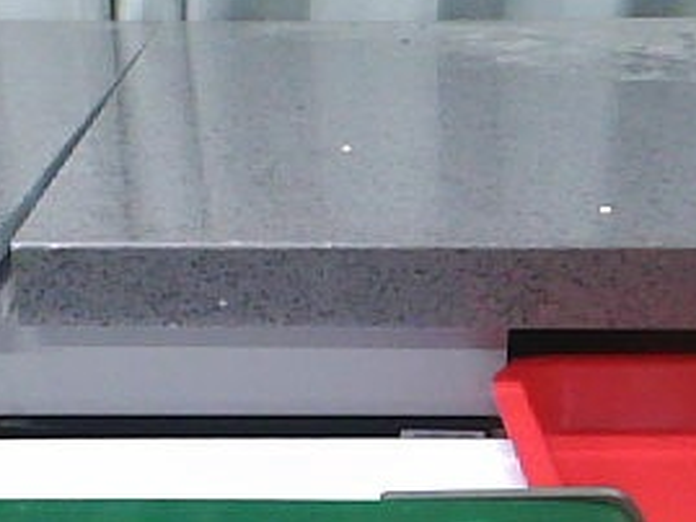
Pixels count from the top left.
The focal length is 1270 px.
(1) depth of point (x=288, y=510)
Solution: Close to 0.381 m.
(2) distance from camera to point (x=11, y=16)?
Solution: Somewhere near 1.091 m.
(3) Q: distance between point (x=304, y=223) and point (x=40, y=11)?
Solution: 0.609 m
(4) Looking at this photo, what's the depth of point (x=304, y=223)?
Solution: 0.565 m, roughly.
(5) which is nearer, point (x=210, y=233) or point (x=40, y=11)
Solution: Point (x=210, y=233) is nearer.
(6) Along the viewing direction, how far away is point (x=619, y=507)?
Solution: 0.390 m.
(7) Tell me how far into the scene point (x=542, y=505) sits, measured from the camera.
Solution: Its depth is about 0.387 m.
